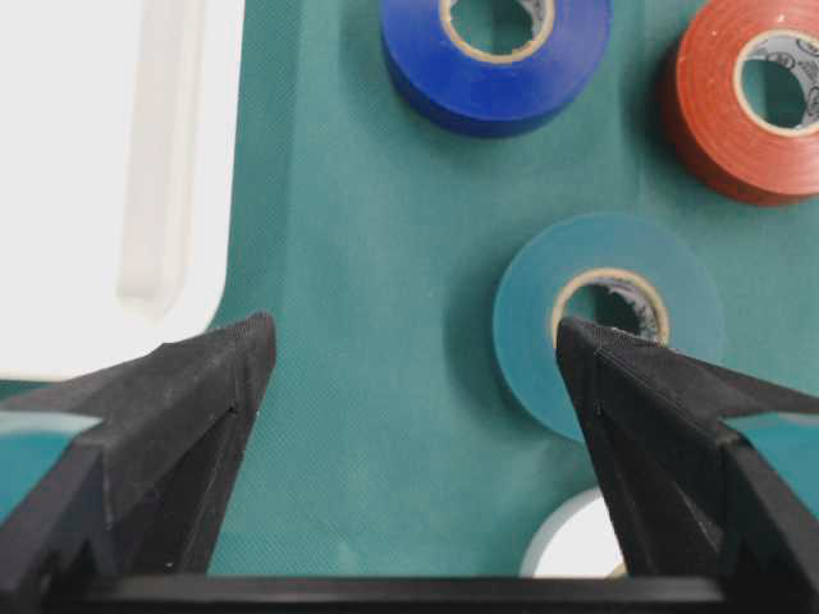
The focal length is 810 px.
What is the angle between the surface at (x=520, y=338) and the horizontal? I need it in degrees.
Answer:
1°
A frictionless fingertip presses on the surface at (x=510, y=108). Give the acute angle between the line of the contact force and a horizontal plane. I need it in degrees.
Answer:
87°
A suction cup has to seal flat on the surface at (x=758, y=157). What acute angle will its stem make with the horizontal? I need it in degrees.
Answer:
87°
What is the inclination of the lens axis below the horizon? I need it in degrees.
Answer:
82°
